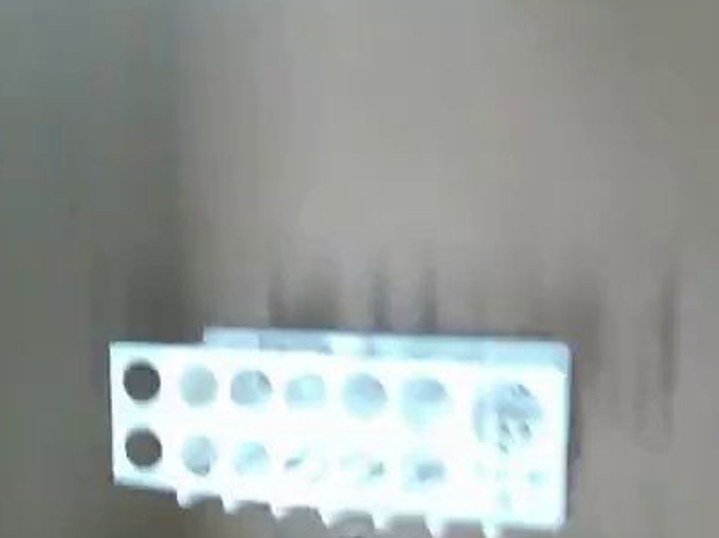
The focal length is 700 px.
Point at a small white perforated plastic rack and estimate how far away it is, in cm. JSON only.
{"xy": [441, 430], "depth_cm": 30.6}
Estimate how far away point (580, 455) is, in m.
0.386
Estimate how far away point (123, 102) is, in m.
0.441
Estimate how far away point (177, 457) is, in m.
0.341
